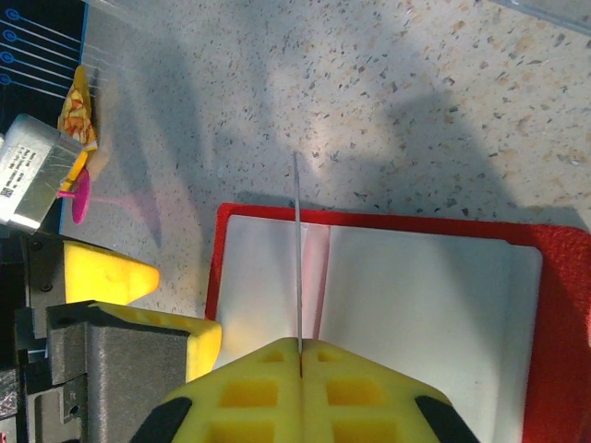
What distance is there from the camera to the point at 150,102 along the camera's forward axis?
0.330 m

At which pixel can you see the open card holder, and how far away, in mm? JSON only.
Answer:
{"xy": [416, 305], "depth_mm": 120}

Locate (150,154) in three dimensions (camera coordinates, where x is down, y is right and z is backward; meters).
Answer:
(-0.062, -0.127, -0.314)

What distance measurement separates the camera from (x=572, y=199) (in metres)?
0.094

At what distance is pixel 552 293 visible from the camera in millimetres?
93

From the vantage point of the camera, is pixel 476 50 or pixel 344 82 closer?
pixel 476 50

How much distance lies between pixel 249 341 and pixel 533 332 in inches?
4.62

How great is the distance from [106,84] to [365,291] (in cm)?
46.3

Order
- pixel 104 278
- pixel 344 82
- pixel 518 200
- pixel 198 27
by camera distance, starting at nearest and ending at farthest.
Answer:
1. pixel 518 200
2. pixel 344 82
3. pixel 104 278
4. pixel 198 27

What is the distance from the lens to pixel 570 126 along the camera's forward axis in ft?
0.316

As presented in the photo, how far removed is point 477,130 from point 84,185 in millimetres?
483

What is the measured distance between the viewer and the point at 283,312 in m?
0.158

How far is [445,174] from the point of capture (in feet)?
0.394

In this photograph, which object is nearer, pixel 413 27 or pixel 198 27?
pixel 413 27

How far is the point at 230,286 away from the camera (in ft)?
0.615

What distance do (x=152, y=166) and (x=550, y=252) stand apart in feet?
0.953

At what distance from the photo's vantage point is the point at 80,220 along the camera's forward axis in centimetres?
46.4

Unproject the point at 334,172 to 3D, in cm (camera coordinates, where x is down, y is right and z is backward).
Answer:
(-2.3, 1.6, -15.6)
